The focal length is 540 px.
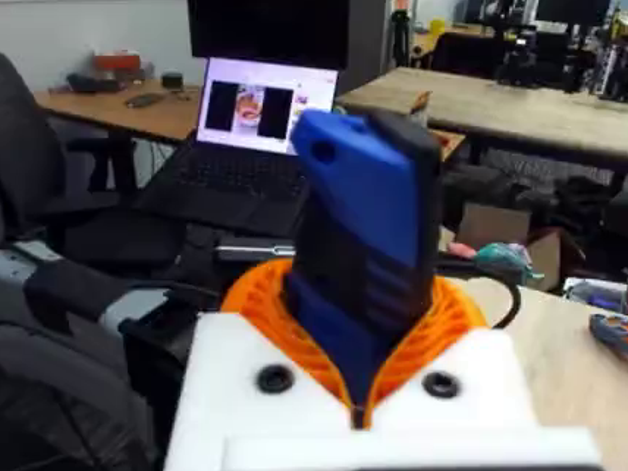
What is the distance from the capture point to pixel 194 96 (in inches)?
81.95

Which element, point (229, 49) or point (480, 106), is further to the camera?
point (480, 106)

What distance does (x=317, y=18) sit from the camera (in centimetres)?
177.0

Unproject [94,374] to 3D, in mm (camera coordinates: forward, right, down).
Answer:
(446, -176, 113)

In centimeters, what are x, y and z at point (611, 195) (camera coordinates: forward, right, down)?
(255.0, 145.7, -19.5)

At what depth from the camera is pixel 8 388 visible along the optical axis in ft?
6.088

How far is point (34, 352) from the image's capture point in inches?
18.89

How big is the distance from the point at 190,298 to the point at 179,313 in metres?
0.018

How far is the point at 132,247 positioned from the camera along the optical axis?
5.360ft

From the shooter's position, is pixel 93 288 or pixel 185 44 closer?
pixel 93 288

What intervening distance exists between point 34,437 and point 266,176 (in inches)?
47.19

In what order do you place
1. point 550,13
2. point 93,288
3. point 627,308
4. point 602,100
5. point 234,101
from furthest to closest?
point 550,13, point 602,100, point 234,101, point 627,308, point 93,288

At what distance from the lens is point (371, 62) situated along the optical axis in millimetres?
2640

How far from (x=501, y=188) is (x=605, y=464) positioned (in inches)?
89.88

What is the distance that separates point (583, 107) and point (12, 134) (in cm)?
217.8

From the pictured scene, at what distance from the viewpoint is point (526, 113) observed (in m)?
2.132

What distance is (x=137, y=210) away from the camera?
3.478 feet
